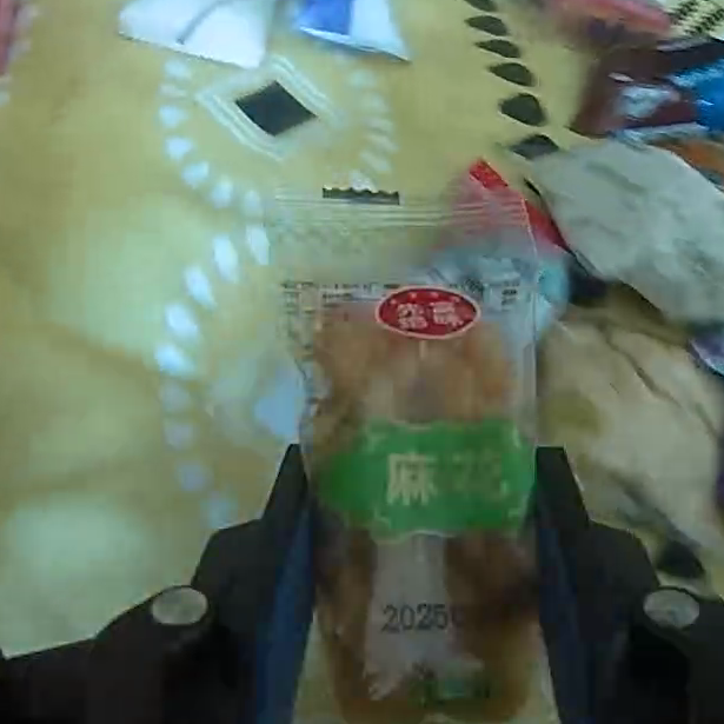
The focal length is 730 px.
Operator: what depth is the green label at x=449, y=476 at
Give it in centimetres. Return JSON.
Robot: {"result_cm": 10.3}
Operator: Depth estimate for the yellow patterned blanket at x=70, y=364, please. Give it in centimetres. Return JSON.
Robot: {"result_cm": 15.5}
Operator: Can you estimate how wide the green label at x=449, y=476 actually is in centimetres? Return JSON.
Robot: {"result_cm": 1.6}
